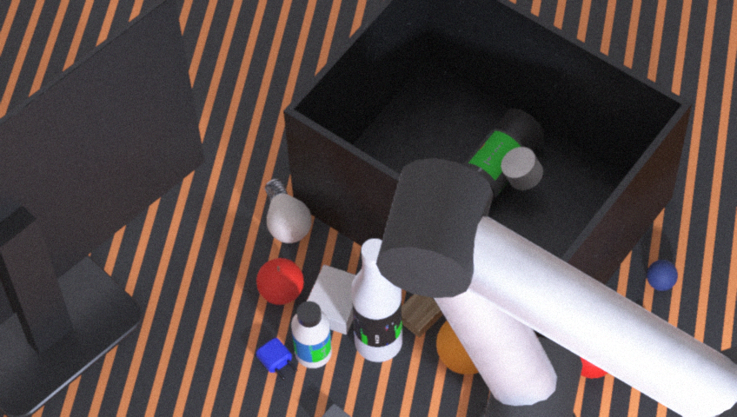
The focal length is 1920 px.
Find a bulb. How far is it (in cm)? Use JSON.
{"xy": [286, 214], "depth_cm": 246.7}
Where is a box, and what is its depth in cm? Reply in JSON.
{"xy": [335, 297], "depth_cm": 243.2}
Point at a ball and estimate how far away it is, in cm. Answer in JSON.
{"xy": [662, 274], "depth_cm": 242.9}
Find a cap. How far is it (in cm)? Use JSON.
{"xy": [521, 168], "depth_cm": 246.4}
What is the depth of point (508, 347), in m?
2.08
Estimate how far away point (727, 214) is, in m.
2.52
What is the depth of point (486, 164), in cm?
249.1
